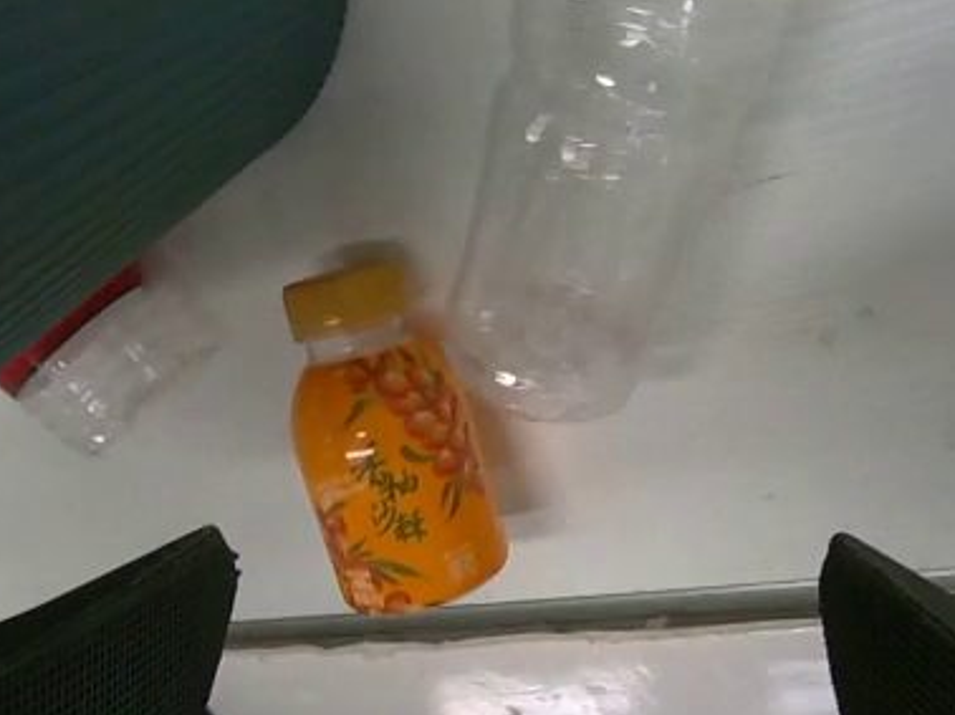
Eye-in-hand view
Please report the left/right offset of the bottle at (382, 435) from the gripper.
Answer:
5.6 cm left.
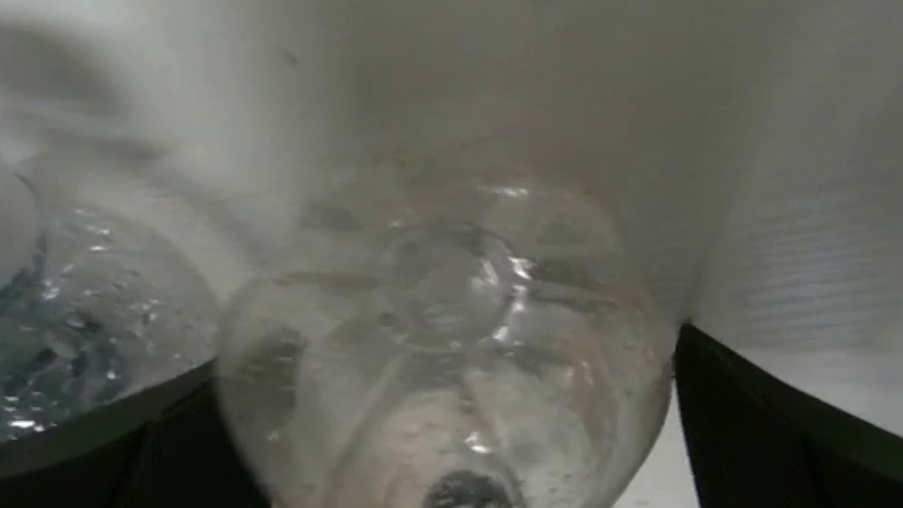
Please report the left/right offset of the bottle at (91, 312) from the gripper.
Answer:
9.2 cm left.
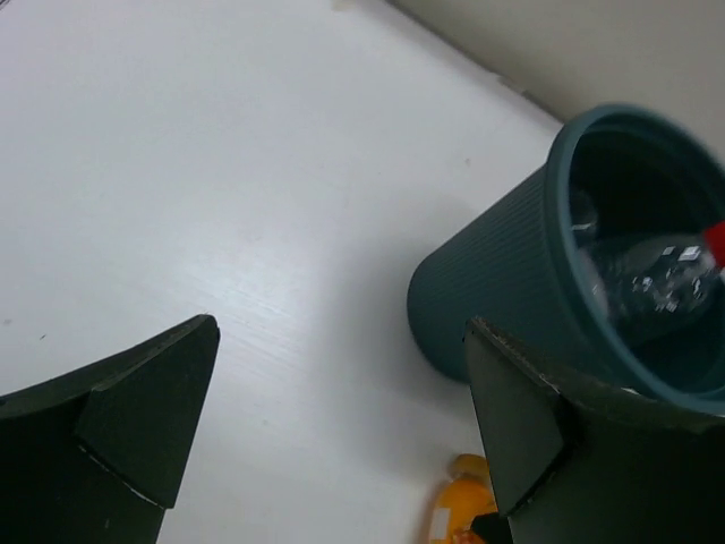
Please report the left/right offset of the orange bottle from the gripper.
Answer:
10.8 cm right.
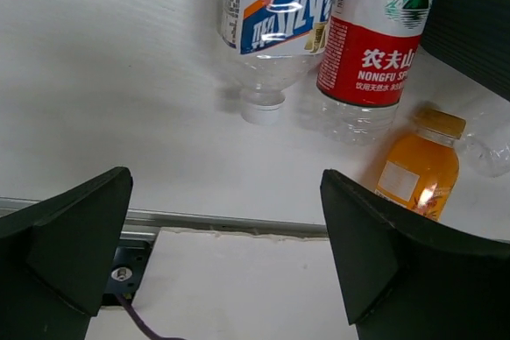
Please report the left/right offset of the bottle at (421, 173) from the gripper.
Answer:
17.8 cm right.
